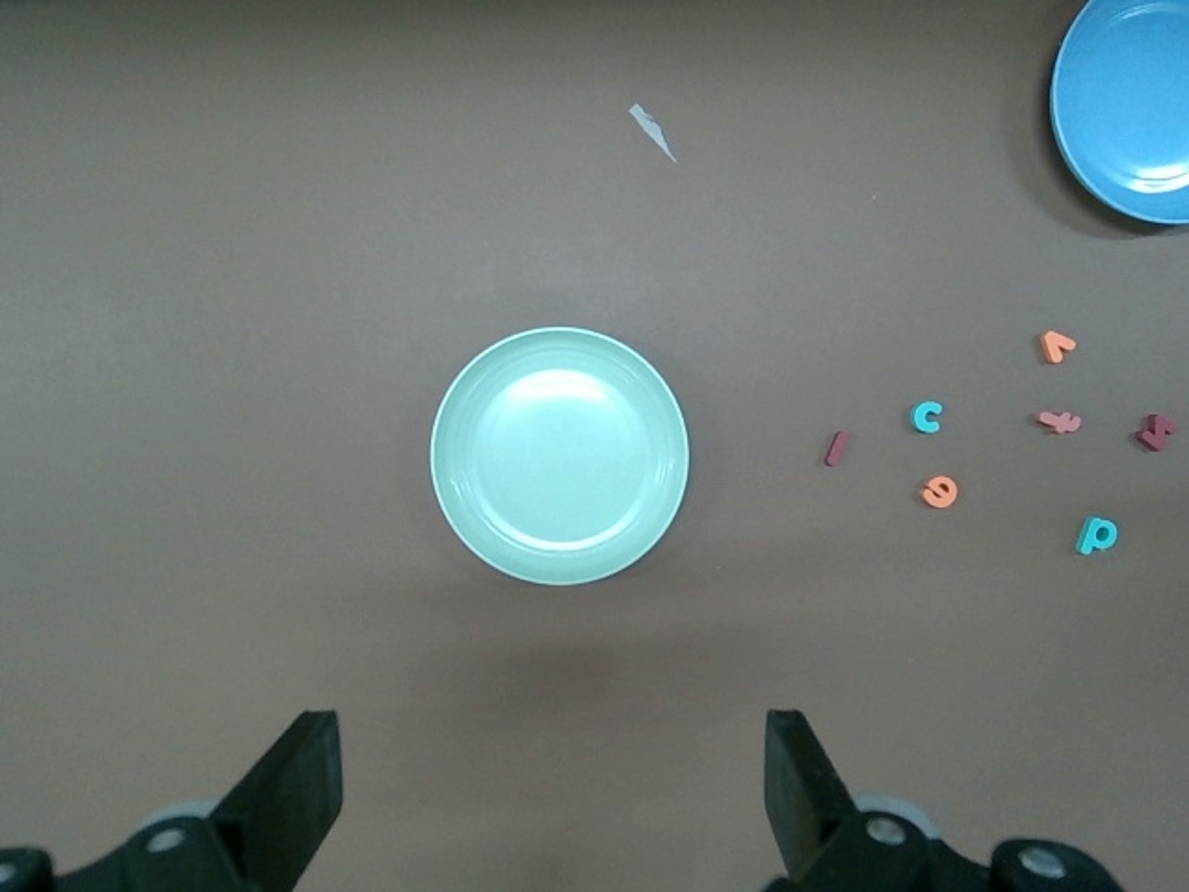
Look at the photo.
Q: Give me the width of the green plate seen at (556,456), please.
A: Roughly 19.7 centimeters
